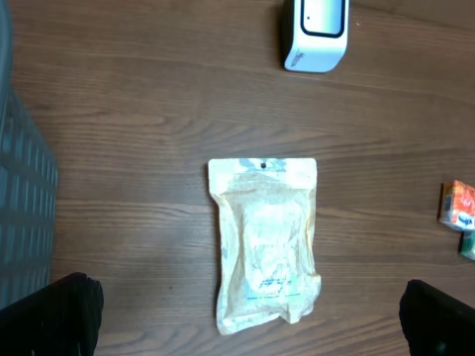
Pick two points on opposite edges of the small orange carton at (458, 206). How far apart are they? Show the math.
Physical size ≈ 8.0 cm
Edges: (457, 228), (461, 182)
Size in pixels = √((461 - 457)² + (228 - 182)²) = 46 px
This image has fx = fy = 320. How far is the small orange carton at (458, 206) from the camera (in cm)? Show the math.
Depth = focal length · physical size / size in pixels = 320 · 8.0 / 46 = 55.7 cm
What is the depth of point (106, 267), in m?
0.402
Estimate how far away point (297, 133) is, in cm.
50.7
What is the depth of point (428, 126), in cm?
58.2
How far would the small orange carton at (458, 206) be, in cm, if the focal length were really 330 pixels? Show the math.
Depth = focal length · physical size / size in pixels = 330 · 8.0 / 46 = 57.4 cm
